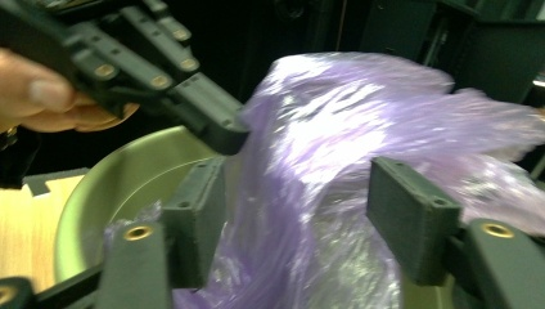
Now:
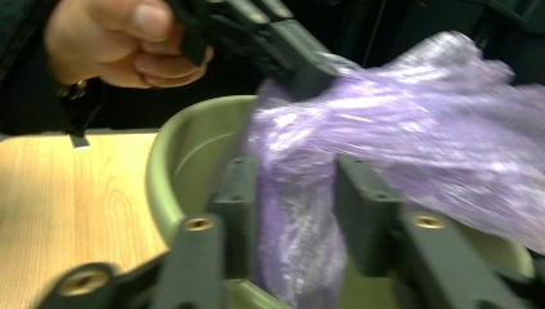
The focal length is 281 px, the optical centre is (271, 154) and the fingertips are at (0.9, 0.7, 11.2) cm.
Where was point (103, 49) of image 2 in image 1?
[15, 109]
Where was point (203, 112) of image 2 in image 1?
[136, 151]
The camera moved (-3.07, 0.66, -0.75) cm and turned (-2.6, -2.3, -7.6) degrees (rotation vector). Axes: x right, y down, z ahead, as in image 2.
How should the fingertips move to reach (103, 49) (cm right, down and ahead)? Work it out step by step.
Same point in image 1: (15, 109)
Lens distortion: small
Corrected for the turn = (15, 109) rotated by (2.6, 2.3, 7.6) degrees = (41, 66)
Parallax in x = 41 - 103 = -62 px
Pixels from centre = 41 - 271 = -230 px
Depth = (focal length * move right - pixels from centre * move ahead) / parallax = (281 * (-3.07) - (-230) * (-0.75)) / (-62) = (-862.67 - 172.5) / (-62) = -1035.17 / (-62) = 16.7 cm
Right of the camera ≈ -10.1 cm
Down from the camera ≈ -6.3 cm
From the fingertips = (right, down, depth) - fingertips = (-10.1, -6.3, 16.7) - (0.9, 0.7, 11.2) = (-11.0, -7.0, 5.5) cm
Is that point where the fingertips would close? no
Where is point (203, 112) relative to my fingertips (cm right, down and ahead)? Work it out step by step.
Same point in image 1: (136, 151)
Lens distortion: small
Corrected for the turn = (136, 151) rotated by (2.6, 2.3, 7.6) degrees = (152, 122)
Parallax in x = 152 - 203 = -51 px
Pixels from centre = 152 - 271 = -119 px
Depth = (focal length * move right - pixels from centre * move ahead) / parallax = (281 * (-3.07) - (-119) * (-0.75)) / (-51) = (-862.67 - 89.25) / (-51) = -951.92 / (-51) = 18.7 cm
Right of the camera = (x - centre x) * depth / focal length = (203 - 271) * 18.7 / 281 = -4.5 cm
Down from the camera = (y - centre y) * depth / focal length = (112 - 154) * 18.7 / 281 = -2.8 cm
From the fingertips = (right, down, depth) - fingertips = (-4.5, -2.8, 18.7) - (0.9, 0.7, 11.2) = (-5.4, -3.5, 7.5) cm
Is that point where the fingertips would close? no
